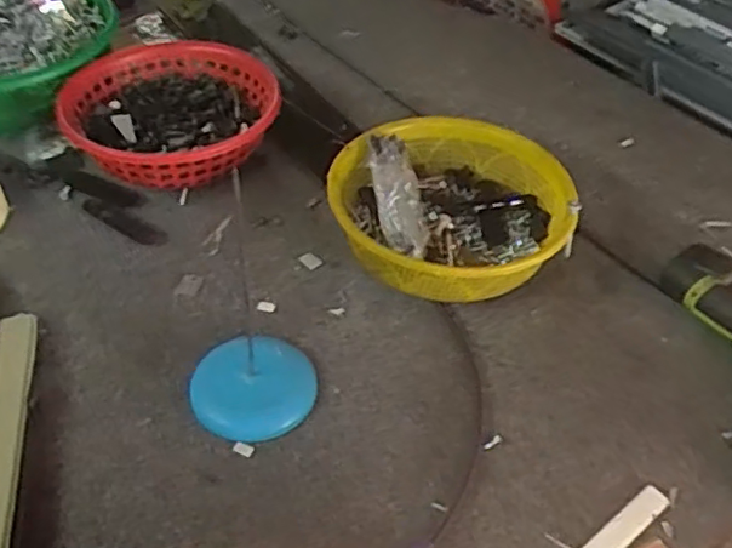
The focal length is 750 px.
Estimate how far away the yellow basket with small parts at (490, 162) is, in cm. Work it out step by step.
Edge pixels: (328, 205), (581, 206)
True span ≈ 20.8 cm
Span in the image = sqrt((581 - 328)^2 + (206 - 205)^2) = 253 px
Distance from the camera = focal length * true span / span in the image = 750 * 20.8 / 253 = 61.7 cm
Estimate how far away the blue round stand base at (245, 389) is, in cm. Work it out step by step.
Edge pixels: (188, 389), (318, 389)
True span ≈ 9.0 cm
Span in the image = 318 - 188 = 130 px
Distance from the camera = focal length * true span / span in the image = 750 * 9.0 / 130 = 51.9 cm
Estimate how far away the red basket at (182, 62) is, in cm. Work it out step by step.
Edge pixels: (57, 124), (282, 102)
True span ≈ 20.9 cm
Span in the image = sqrt((282 - 57)^2 + (124 - 102)^2) = 226 px
Distance from the camera = focal length * true span / span in the image = 750 * 20.9 / 226 = 69.4 cm
